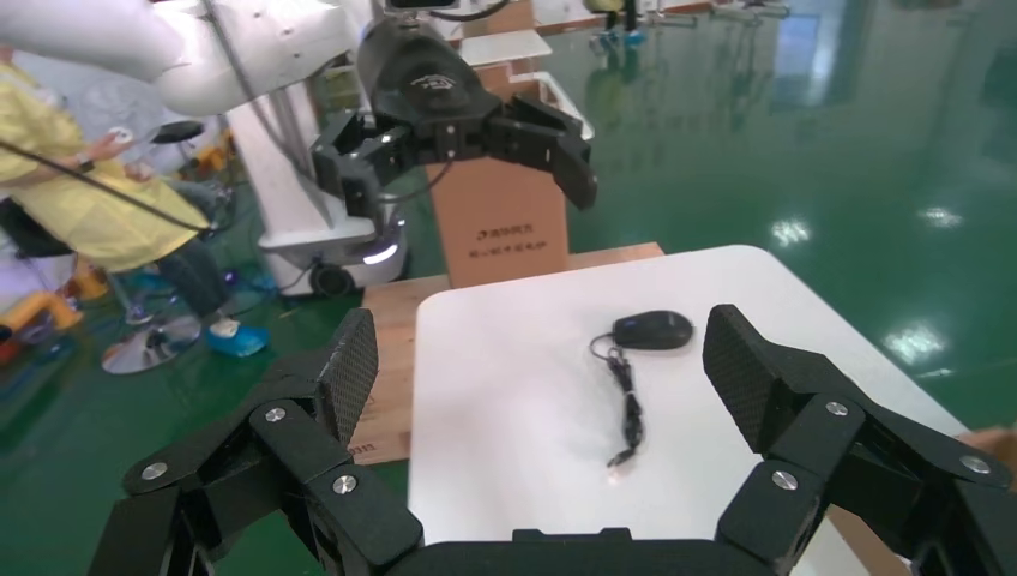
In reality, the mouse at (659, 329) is 50 mm wide.
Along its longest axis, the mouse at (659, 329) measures 101 mm.
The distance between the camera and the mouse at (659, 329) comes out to 662 mm.
